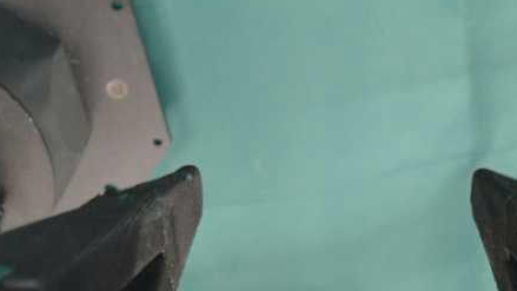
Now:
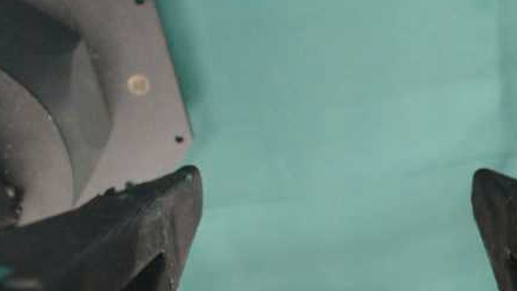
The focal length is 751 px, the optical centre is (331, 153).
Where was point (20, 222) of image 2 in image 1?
[2, 223]
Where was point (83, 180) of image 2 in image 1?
[63, 183]
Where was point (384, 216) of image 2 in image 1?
[360, 215]
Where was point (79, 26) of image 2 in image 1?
[58, 32]
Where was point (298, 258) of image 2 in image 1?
[276, 258]
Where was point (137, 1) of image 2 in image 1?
[114, 7]
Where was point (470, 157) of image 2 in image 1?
[442, 157]
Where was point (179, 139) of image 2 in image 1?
[158, 142]
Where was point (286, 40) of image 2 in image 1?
[261, 44]
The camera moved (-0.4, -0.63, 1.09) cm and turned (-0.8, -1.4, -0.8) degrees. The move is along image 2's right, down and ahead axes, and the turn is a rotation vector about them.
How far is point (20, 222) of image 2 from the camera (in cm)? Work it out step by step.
Same point in image 1: (2, 223)
Lens distortion: small
Corrected for the turn = (2, 223) rotated by (0.8, 1.4, 0.8) degrees = (23, 207)
Disparity in y = 207 − 222 = -15 px
Pixels from centre = 207 − 153 = 54 px
Depth = (focal length × move down − pixels from centre × move ahead) ÷ disparity = (751 × (-0.63) − 54 × 1.09) ÷ (-15) = (-473.13 − 58.86) ÷ (-15) = -531.99 ÷ (-15) = 35.5 cm
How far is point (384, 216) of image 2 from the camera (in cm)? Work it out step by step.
Same point in image 1: (360, 215)
Lens distortion: small
Corrected for the turn = (360, 215) rotated by (0.8, 1.4, 0.8) degrees = (378, 205)
Disparity in y = 205 − 216 = -11 px
Pixels from centre = 205 − 153 = 52 px
Depth = (focal length × move down − pixels from centre × move ahead) ÷ disparity = (751 × (-0.63) − 52 × 1.09) ÷ (-11) = (-473.13 − 56.68) ÷ (-11) = -529.81 ÷ (-11) = 48.2 cm
